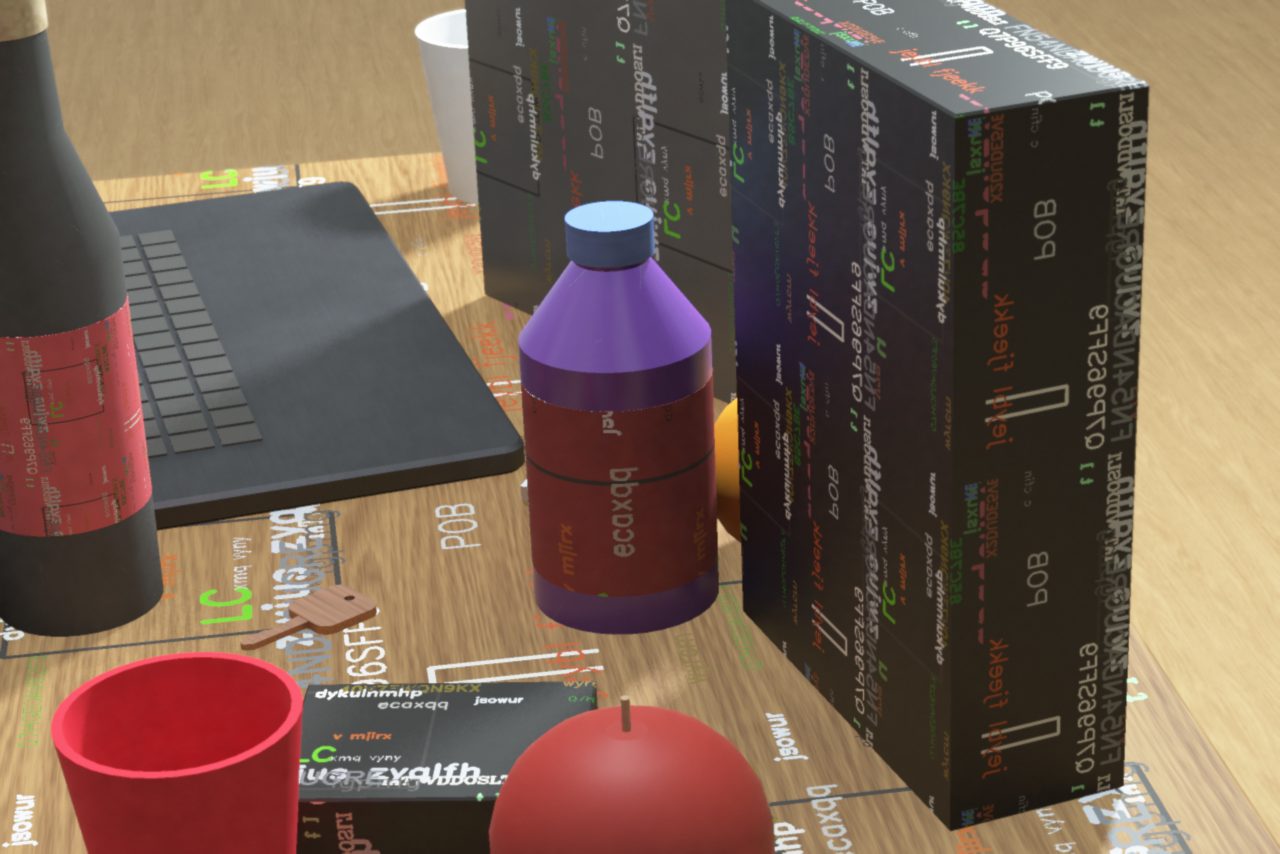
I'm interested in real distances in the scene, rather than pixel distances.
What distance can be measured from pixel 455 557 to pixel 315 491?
75 mm

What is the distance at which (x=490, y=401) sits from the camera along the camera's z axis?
1124 mm

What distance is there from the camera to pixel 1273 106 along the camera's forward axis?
375.8 centimetres

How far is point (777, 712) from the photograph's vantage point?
0.909m

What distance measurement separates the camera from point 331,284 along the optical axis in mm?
1254

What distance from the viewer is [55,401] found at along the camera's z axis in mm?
941

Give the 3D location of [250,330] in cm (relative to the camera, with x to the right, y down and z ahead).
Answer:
(-17.1, -4.2, 120.7)

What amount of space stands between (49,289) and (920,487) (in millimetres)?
311

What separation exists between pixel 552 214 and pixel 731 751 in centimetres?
48.1

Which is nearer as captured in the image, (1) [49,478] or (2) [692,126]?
(1) [49,478]

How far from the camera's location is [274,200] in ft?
4.477

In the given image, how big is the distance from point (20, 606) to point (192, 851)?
25.7cm

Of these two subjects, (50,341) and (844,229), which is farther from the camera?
(50,341)

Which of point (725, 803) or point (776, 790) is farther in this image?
point (776, 790)

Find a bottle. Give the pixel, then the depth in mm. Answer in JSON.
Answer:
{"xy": [619, 435], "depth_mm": 931}

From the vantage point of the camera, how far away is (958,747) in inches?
32.53

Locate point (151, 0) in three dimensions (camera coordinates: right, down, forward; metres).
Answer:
(-0.801, -0.700, 4.508)

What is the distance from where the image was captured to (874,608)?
33.87 inches

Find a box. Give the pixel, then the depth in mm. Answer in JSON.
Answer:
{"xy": [417, 761], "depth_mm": 834}
